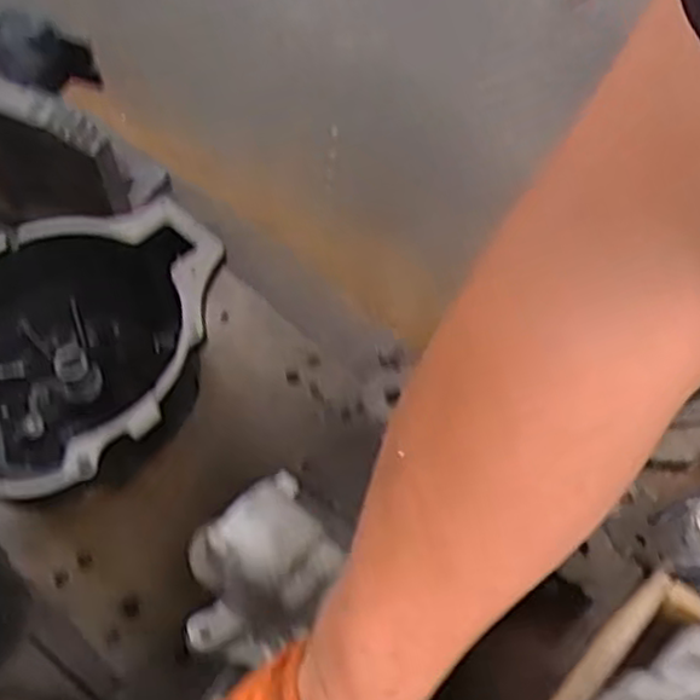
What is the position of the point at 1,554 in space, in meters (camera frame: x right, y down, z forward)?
(-0.359, 0.211, 0.866)

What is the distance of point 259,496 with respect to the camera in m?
0.586

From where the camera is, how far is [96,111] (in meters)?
1.260

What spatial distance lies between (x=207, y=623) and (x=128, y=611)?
0.296m

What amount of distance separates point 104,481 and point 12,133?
0.449 metres

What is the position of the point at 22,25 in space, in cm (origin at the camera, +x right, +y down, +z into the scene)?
(-41.4, -40.8, 109.3)

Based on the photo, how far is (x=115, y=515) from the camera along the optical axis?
2.933ft

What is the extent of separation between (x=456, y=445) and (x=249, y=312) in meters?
0.744

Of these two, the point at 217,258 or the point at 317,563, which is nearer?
the point at 317,563

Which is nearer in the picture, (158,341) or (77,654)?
(77,654)

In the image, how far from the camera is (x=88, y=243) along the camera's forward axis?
90.8 cm

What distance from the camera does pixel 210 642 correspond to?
0.587m

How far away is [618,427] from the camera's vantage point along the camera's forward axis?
11.62 inches

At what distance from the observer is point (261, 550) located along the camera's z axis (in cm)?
56.0

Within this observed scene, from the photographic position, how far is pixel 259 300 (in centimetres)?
102.8

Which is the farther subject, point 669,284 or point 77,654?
point 77,654

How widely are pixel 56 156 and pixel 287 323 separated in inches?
13.93

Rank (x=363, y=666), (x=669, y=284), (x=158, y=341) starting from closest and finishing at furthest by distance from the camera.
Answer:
(x=669, y=284), (x=363, y=666), (x=158, y=341)

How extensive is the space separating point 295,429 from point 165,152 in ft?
2.166

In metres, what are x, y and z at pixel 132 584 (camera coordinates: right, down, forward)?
(-0.225, 0.243, 0.868)

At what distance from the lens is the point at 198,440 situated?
0.928 metres

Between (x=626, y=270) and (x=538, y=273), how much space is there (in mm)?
26

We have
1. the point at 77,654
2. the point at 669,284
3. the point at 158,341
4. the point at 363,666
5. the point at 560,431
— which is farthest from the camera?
the point at 158,341
